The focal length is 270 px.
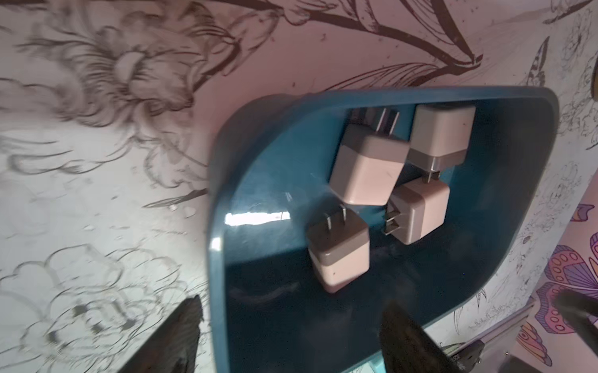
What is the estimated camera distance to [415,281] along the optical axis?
0.24 meters

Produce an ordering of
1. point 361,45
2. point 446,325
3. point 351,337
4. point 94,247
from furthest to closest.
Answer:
point 446,325, point 351,337, point 361,45, point 94,247

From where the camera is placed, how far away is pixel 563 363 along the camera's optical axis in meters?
0.62

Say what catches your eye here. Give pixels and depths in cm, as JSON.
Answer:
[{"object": "dark teal storage box", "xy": [275, 301], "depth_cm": 20.7}]

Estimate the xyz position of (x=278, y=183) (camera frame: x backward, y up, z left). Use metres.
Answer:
(-0.178, 0.002, 0.014)

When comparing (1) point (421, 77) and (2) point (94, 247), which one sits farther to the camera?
(1) point (421, 77)

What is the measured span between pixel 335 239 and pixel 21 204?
0.17 m

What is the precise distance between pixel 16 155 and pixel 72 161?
0.02 meters

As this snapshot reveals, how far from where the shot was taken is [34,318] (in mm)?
142

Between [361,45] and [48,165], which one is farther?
[361,45]

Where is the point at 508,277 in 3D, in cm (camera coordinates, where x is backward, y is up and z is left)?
(-49.0, -14.5, -36.5)

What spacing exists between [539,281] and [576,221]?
5.97 inches

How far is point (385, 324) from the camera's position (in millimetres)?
94

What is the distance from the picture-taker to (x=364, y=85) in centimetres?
18.0

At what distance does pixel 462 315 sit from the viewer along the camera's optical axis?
0.45 metres

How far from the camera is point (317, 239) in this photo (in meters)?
0.20

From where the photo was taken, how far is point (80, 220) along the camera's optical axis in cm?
13.3

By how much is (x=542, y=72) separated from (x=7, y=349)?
18.49 inches
